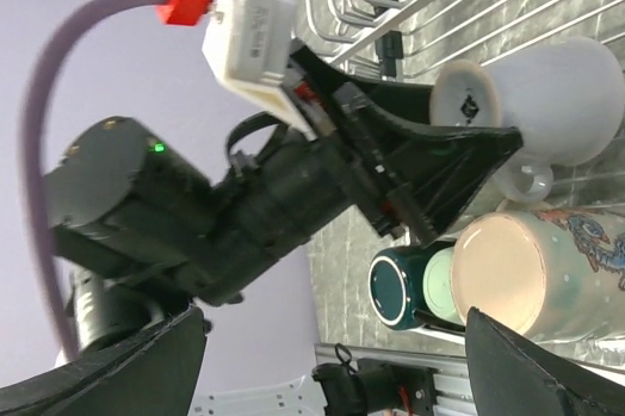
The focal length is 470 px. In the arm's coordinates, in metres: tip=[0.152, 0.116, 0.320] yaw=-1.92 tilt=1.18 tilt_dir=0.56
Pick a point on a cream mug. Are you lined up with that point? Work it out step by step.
Cream mug: pixel (563, 275)
Spot straight below the gripper: right of the picture
Offset right in the picture: about -0.027 m
Offset up in the picture: about -0.013 m
Picture right, in the arm's axes = (cos(yaw), sin(yaw)) = (cos(-1.92), sin(-1.92)) = (-0.342, -0.940)
Picture up, in the arm's axes = (-sin(yaw), cos(yaw)) = (0.940, -0.342)
Move = offset right * picture right + offset up * picture up = -0.027 * (-0.342, -0.940) + (-0.013) * (0.940, -0.342) = (-0.003, 0.030) m
New position = tip + move = (0.152, 0.116) + (-0.003, 0.030) = (0.149, 0.146) m
Distance to move = sqrt((-0.003)^2 + 0.030^2) = 0.030 m
Lined up (within 0.02 m)? 0.030 >= 0.02, so no
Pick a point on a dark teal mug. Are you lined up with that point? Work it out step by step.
Dark teal mug: pixel (396, 269)
Spot straight below the gripper: right of the picture
Offset right in the picture: about -0.233 m
Offset up in the picture: about -0.068 m
Picture right, in the arm's axes = (cos(yaw), sin(yaw)) = (cos(-1.92), sin(-1.92)) = (-0.342, -0.940)
Picture up, in the arm's axes = (-sin(yaw), cos(yaw)) = (0.940, -0.342)
Move = offset right * picture right + offset up * picture up = -0.233 * (-0.342, -0.940) + (-0.068) * (0.940, -0.342) = (0.016, 0.242) m
New position = tip + move = (0.152, 0.116) + (0.016, 0.242) = (0.168, 0.358) m
Distance to move = sqrt(0.016^2 + 0.242^2) = 0.243 m
Lined up (within 0.02 m)? 0.243 >= 0.02, so no
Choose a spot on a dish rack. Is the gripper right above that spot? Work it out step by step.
Dish rack: pixel (383, 25)
Spot straight below the gripper: right of the picture
Offset right in the picture: about -0.155 m
Offset up in the picture: about 0.124 m
Picture right, in the arm's axes = (cos(yaw), sin(yaw)) = (cos(-1.92), sin(-1.92)) = (-0.342, -0.940)
Picture up, in the arm's axes = (-sin(yaw), cos(yaw)) = (0.940, -0.342)
Move = offset right * picture right + offset up * picture up = -0.155 * (-0.342, -0.940) + 0.124 * (0.940, -0.342) = (0.170, 0.103) m
New position = tip + move = (0.152, 0.116) + (0.170, 0.103) = (0.322, 0.219) m
Distance to move = sqrt(0.170^2 + 0.103^2) = 0.199 m
Lined up (within 0.02 m)? 0.199 >= 0.02, so no
